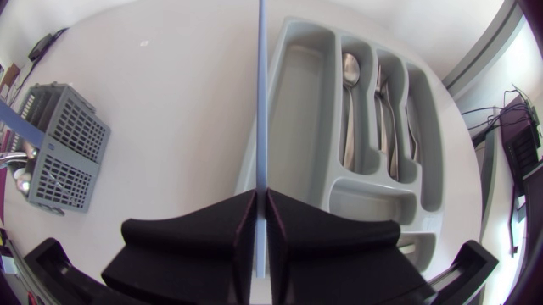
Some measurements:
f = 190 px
Of the point at (404, 11) and the point at (307, 195), which lies nearer to the camera?
The point at (307, 195).

Can you estimate how far the point at (378, 204) is from the point at (132, 17)? Give it in inches. A rough figure will do.
Roughly 28 inches.

the depth at the point at (111, 233)? Give it in inches. A rough figure will do.
Roughly 7 inches.

I'm trying to tell which is farther from the camera, the point at (290, 195) or the point at (132, 17).
The point at (132, 17).

What depth would a depth sensor at the camera report for the point at (378, 204)? Give it in inches. A rough figure will do.
Roughly 8 inches.

